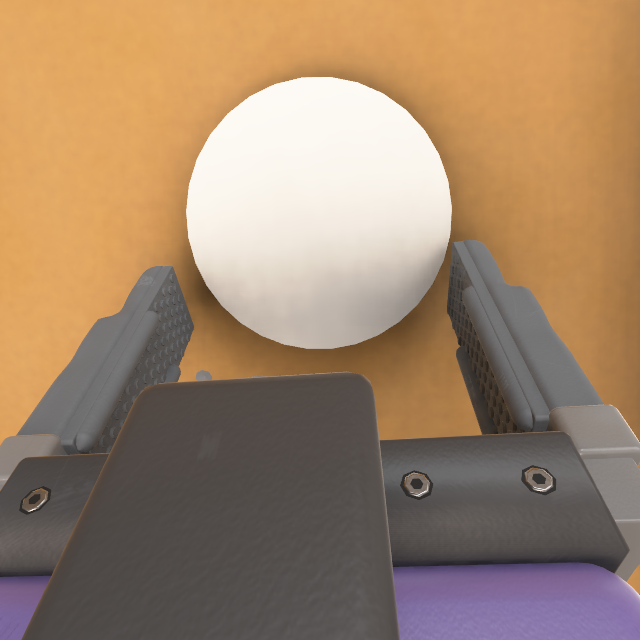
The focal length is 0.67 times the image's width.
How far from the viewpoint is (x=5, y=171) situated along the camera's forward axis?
170 millimetres

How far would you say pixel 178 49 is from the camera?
158mm

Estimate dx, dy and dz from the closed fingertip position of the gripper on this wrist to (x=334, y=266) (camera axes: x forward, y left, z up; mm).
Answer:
(-9, -7, 6)

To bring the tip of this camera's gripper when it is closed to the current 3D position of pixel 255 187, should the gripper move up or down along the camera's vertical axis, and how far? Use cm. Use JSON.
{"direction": "up", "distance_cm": 3.2}

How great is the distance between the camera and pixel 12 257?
0.583 feet

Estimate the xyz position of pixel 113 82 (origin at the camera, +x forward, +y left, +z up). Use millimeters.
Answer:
(161, 75, 87)

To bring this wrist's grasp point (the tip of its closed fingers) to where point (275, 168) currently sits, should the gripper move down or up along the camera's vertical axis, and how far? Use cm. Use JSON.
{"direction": "up", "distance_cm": 3.7}

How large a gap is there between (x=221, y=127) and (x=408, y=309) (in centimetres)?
8.7

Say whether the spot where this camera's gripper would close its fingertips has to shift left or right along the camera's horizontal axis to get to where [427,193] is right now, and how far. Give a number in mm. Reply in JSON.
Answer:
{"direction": "right", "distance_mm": 38}

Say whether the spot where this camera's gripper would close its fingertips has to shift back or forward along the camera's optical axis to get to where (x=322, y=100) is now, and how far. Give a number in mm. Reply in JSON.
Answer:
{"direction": "back", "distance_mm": 19}

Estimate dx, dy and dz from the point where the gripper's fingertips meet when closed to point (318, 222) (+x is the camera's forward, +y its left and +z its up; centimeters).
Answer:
(-1.2, -0.2, 2.1)

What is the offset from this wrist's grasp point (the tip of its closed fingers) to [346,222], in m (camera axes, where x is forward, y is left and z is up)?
(-0.012, -0.011, 0.020)

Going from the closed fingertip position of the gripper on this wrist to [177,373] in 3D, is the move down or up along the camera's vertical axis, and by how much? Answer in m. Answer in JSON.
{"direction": "down", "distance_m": 0.029}

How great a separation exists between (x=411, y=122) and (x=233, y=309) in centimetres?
8.6

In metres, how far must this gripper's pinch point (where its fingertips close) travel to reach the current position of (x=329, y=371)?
0.04

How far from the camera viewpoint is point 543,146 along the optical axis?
16.2 cm

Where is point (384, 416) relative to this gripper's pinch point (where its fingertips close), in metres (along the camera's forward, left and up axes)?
(0.032, -0.030, -0.053)

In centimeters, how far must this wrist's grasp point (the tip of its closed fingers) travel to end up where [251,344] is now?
4.3

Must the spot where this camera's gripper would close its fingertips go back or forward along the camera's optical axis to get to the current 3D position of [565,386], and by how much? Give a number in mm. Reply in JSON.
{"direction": "back", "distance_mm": 67}

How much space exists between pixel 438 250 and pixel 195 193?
0.08 metres
